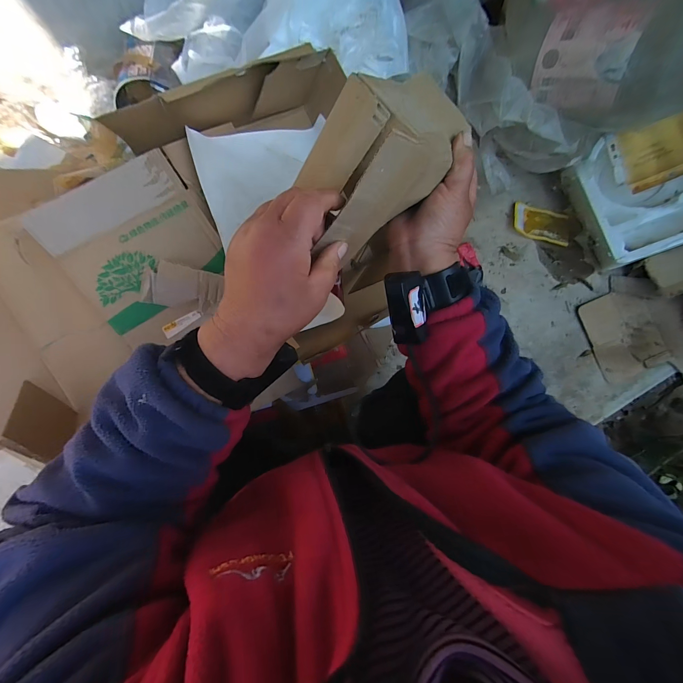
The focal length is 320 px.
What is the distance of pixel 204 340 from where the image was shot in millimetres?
246

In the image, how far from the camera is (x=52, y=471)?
0.243 m

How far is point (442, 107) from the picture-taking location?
0.296 meters

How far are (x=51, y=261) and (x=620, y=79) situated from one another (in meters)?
0.879

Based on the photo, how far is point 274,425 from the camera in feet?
1.998

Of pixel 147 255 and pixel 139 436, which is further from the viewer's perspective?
pixel 147 255

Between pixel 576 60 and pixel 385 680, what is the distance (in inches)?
32.29

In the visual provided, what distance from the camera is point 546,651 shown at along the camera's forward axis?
15.2cm

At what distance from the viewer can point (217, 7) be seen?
55.9 centimetres

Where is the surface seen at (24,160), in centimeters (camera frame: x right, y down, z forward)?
(-50.4, -28.7, 51.5)

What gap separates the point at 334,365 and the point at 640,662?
20.19 inches

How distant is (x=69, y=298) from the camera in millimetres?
433

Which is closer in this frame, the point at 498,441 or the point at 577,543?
the point at 577,543

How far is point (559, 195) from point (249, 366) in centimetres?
92.2

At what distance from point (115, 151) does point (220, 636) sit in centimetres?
51.3

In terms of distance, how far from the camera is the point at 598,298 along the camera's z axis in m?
0.862

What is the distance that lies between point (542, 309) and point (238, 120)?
78.8 centimetres

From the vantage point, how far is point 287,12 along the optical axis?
54.5 centimetres

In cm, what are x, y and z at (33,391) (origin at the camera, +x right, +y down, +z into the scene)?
(-38.9, 6.3, 40.9)

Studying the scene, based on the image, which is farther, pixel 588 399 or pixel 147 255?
pixel 588 399

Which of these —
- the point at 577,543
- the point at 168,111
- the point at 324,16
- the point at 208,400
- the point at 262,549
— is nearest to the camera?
the point at 577,543

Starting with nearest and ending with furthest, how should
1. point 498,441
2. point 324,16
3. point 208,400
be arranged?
point 208,400 → point 498,441 → point 324,16

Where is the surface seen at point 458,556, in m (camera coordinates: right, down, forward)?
(0.067, 0.123, 0.186)
